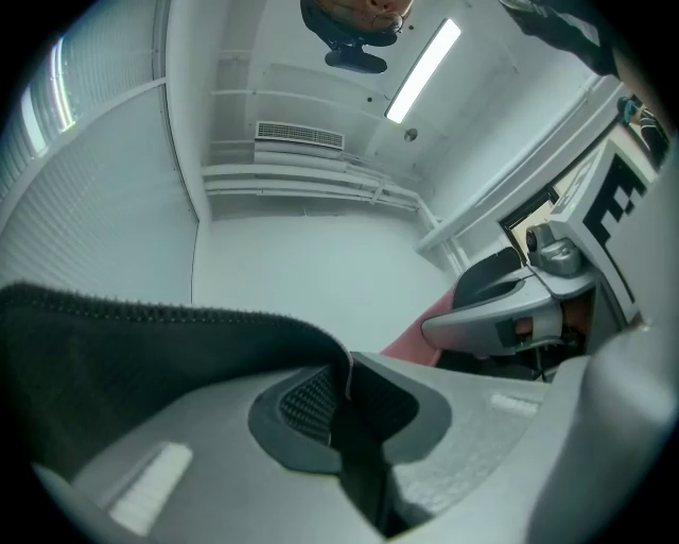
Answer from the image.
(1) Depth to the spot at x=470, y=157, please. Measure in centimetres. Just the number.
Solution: 142.5
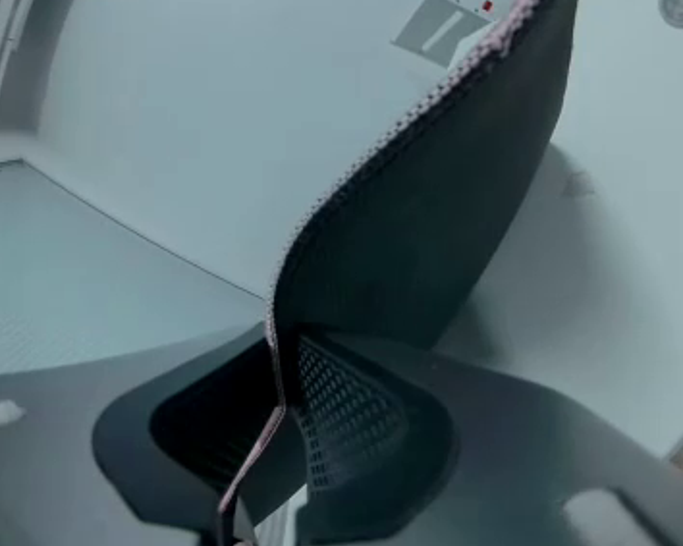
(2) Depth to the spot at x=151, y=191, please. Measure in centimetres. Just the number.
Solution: 102.8
